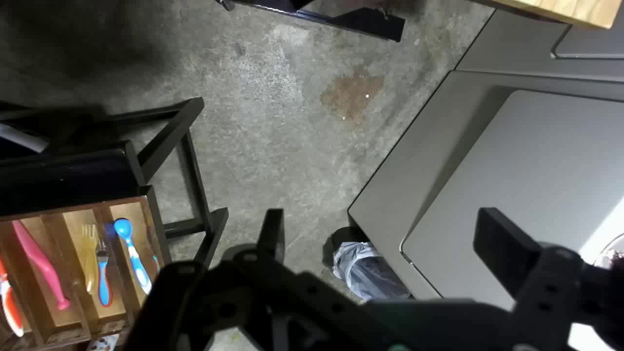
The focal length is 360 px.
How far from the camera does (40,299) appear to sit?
581 mm

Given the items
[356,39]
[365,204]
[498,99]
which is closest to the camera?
[498,99]

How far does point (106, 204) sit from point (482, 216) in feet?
1.798

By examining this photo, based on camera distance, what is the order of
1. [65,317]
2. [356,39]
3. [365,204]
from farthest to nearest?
[365,204], [356,39], [65,317]

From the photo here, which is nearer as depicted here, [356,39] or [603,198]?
[603,198]

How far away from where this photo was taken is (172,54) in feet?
3.595

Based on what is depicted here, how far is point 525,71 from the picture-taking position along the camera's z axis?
1.012 metres

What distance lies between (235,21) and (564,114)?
92.2 centimetres

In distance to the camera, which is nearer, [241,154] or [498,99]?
[498,99]

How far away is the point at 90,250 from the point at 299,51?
2.817ft

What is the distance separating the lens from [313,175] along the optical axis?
1.345 metres

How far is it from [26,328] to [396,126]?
117.8 centimetres

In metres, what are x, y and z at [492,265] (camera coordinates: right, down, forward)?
(0.072, 0.035, 0.144)

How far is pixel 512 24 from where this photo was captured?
46.04 inches

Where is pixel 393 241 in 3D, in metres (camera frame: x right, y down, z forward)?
(0.244, 0.195, 1.107)

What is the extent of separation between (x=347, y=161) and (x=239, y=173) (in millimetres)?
404

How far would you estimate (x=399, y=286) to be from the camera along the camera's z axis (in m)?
1.382

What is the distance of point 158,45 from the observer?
107.8 cm

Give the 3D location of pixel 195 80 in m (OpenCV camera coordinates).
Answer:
(-0.378, -0.310, 1.138)

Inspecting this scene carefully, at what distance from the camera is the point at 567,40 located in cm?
94.6

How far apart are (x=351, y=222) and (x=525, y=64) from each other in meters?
0.799

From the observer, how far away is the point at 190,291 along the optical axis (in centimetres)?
9.8

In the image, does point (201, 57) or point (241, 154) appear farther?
point (241, 154)
